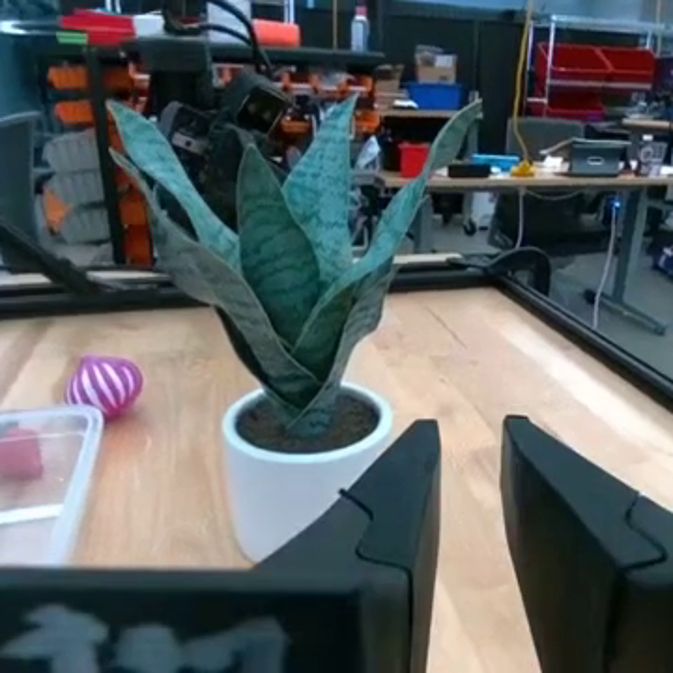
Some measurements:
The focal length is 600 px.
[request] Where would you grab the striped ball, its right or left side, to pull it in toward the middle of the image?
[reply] right
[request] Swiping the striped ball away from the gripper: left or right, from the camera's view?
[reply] left
